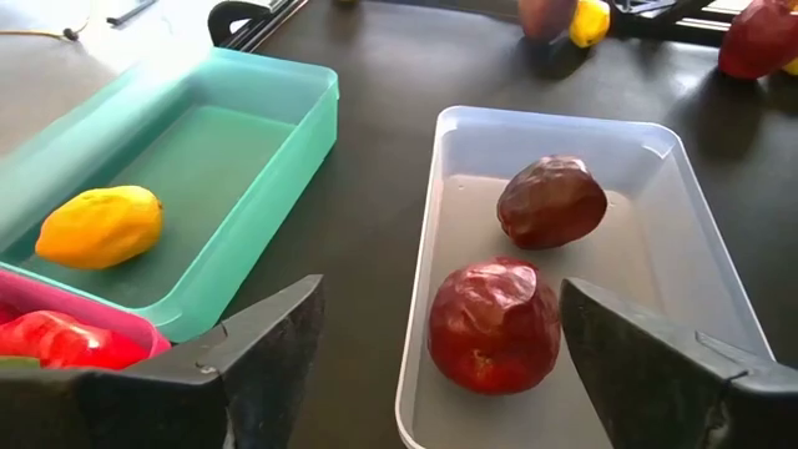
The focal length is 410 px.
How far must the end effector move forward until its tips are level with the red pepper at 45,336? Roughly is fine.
68 millimeters

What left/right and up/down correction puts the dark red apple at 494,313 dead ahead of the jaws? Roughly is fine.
34 millimeters to the right / 49 millimeters down

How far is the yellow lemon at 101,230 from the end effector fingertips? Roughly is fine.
267 millimeters

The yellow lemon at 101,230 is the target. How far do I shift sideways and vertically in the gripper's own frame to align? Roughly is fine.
214 millimeters to the left / 37 millimeters down

